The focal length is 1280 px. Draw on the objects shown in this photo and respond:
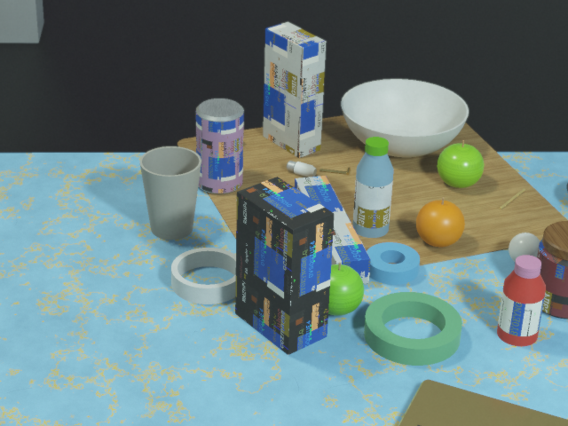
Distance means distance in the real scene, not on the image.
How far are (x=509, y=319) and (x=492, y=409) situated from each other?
0.144 metres

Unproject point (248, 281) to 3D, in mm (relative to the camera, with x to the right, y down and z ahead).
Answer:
(-43, 81, 1512)

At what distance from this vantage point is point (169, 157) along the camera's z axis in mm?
1705

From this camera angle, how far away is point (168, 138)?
11.287ft

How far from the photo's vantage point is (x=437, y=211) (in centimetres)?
167.0

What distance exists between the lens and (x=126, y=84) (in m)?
3.716

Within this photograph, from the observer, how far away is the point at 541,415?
4.580 feet

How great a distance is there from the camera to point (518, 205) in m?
1.799

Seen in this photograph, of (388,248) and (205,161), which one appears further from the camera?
(205,161)

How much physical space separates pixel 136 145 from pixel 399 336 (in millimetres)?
2008

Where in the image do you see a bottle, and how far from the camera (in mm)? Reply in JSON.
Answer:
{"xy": [522, 303], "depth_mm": 1489}

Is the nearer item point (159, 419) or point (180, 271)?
point (159, 419)

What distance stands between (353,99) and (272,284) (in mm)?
566

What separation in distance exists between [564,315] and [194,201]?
0.498m

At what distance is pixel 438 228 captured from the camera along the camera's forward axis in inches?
65.52

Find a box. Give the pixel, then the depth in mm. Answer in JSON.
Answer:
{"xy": [294, 89], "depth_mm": 1851}

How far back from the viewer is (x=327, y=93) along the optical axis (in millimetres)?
3705

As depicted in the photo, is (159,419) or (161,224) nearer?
(159,419)

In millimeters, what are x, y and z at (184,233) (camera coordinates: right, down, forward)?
(-133, 28, 1700)
